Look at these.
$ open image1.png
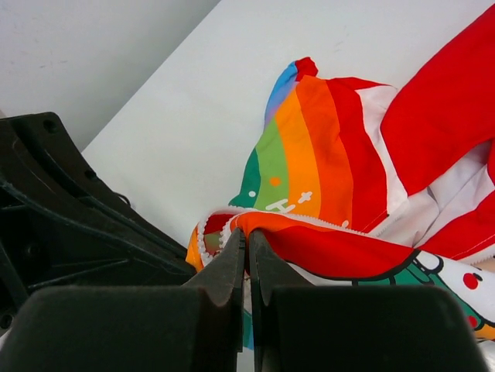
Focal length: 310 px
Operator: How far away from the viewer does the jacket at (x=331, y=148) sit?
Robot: 34.9 centimeters
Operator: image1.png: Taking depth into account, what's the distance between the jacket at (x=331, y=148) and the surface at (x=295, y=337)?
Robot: 33.4 centimeters
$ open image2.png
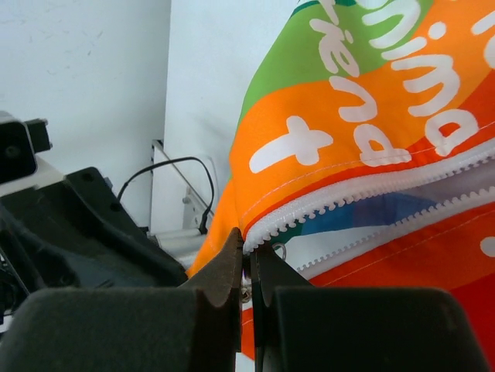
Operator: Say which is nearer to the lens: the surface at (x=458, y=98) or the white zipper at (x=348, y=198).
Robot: the white zipper at (x=348, y=198)
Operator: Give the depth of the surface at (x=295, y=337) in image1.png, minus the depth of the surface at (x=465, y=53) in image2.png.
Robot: -11.3 centimeters
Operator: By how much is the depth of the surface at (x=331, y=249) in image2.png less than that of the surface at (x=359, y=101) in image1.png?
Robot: 19.0 centimeters
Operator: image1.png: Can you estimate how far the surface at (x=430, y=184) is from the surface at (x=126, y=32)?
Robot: 66.3 centimeters
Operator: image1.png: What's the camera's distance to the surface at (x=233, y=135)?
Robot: 47.5 centimeters
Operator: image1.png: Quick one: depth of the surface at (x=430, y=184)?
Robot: 31.7 centimeters
